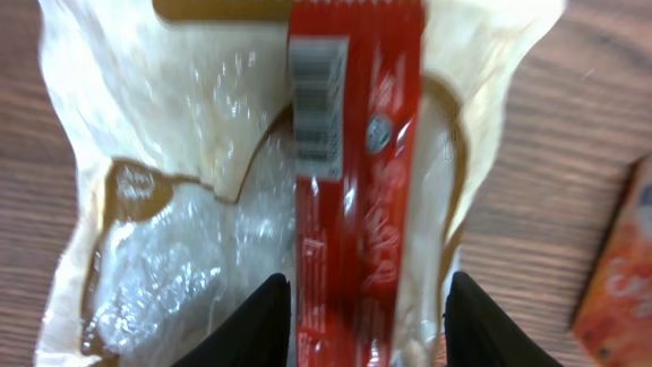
fingertips to the orange box seen at (650,319) (inches)	3.9
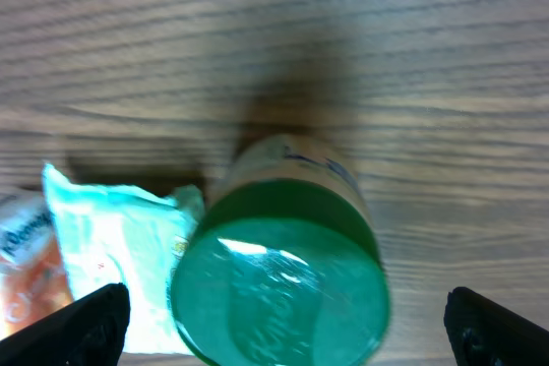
fingertips to the snack pouch seen at (18,286) (inches)	5.6
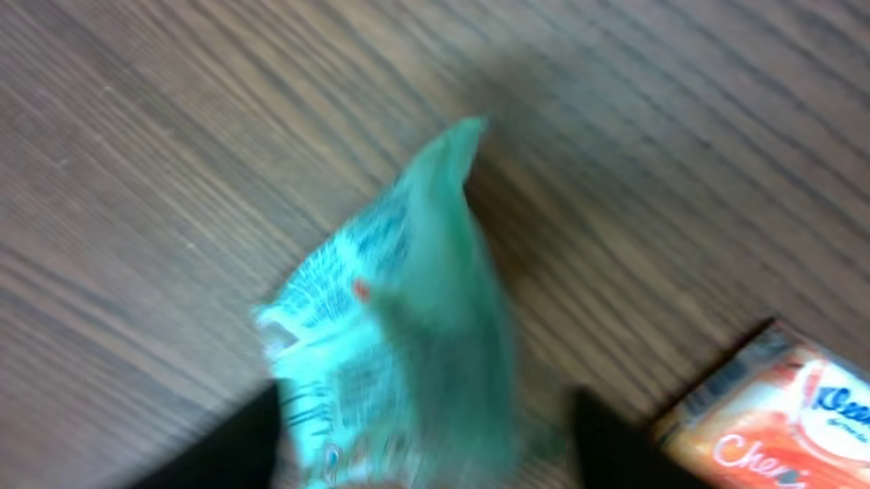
fingertips to the snack pouch seen at (768,428) (inches)	5.5
